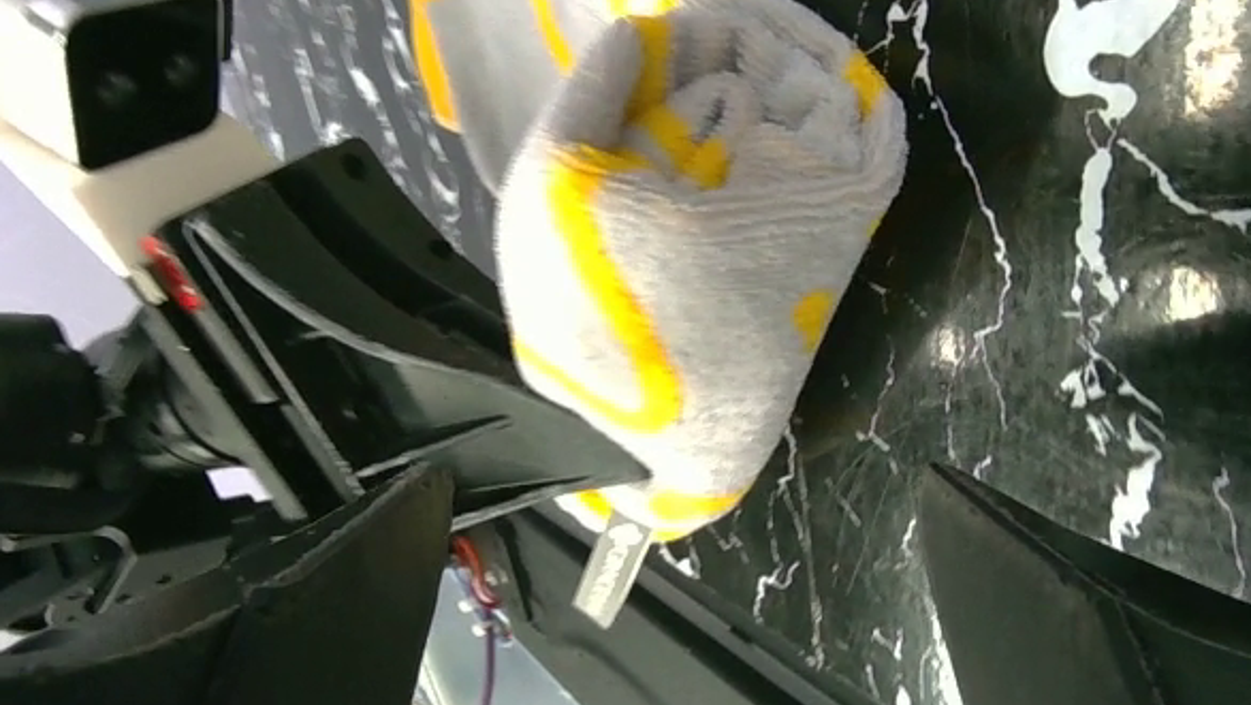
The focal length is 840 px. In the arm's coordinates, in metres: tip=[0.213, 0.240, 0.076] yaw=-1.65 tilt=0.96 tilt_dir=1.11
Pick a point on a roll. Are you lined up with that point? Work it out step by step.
Roll: pixel (684, 280)
Where the gripper would land if lowered vertically: (913, 369)
Gap right in the picture: about -0.011 m
Gap up in the picture: about 0.032 m
Picture right, in the arm's axes = (cos(yaw), sin(yaw)) = (cos(-1.65), sin(-1.65)) = (-0.079, -0.997)
Picture up, in the arm's axes = (-sin(yaw), cos(yaw)) = (0.997, -0.079)
Move = gap right * picture right + gap up * picture up = -0.011 * (-0.079, -0.997) + 0.032 * (0.997, -0.079) = (0.033, 0.008) m
Goal = tip + move = (0.213, 0.240) + (0.033, 0.008) = (0.246, 0.248) m
Length of the move = sqrt(0.033^2 + 0.008^2) = 0.034 m
Lined up (within 0.02 m)? 0.034 >= 0.02, so no
